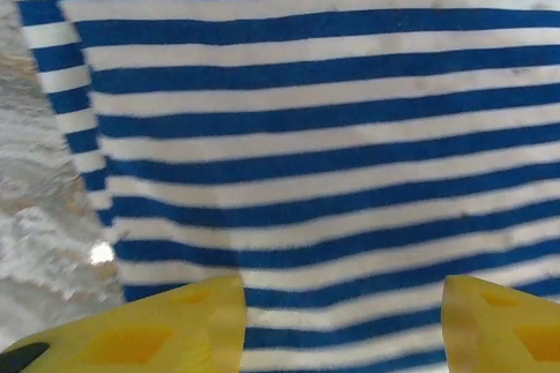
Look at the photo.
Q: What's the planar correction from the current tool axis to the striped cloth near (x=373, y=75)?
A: Right by 6 mm, up by 39 mm.
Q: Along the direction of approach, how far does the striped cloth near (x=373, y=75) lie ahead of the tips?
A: 28 mm.
